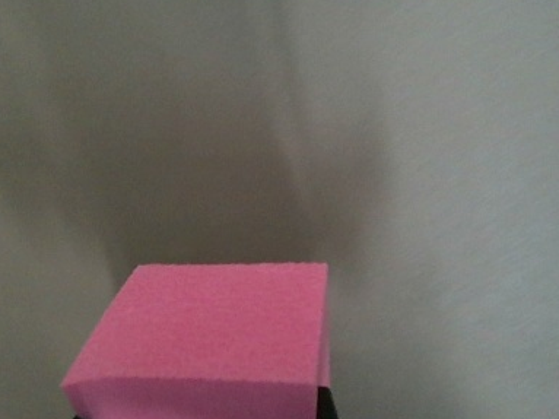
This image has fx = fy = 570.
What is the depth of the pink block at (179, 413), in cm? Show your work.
Physical size ≈ 5.4 cm
Opposite edges: (79, 413), (314, 413)
Size in the image = 314 - 79 = 235 px
Distance = focal length × physical size / size in the image = 570 × 5.4 / 235 = 13.1 cm
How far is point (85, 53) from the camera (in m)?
0.192
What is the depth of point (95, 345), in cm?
13.7
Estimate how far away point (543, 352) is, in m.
0.188
